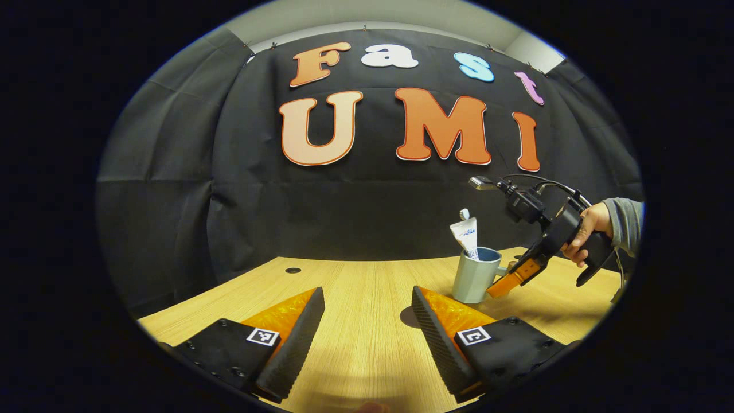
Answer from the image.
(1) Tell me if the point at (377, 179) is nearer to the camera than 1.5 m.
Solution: yes
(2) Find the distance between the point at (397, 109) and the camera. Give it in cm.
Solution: 57.4 cm
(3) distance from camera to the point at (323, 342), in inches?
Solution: 9.4 in
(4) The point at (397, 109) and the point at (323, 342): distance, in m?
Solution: 0.785 m
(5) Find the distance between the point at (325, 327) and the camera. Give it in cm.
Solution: 28.7 cm
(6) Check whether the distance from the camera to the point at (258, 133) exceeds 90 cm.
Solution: no
